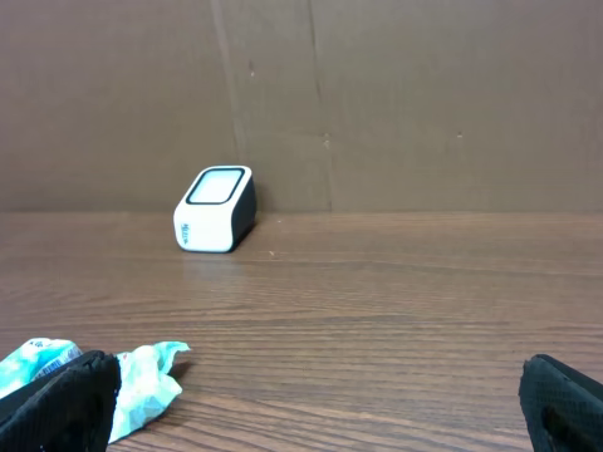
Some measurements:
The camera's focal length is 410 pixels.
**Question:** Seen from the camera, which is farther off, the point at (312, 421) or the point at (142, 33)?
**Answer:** the point at (142, 33)

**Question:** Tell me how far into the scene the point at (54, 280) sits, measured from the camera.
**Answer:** around 0.570 m

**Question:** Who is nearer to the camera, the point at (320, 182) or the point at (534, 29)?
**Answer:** the point at (534, 29)

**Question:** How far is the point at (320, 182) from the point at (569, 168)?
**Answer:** around 0.354 m

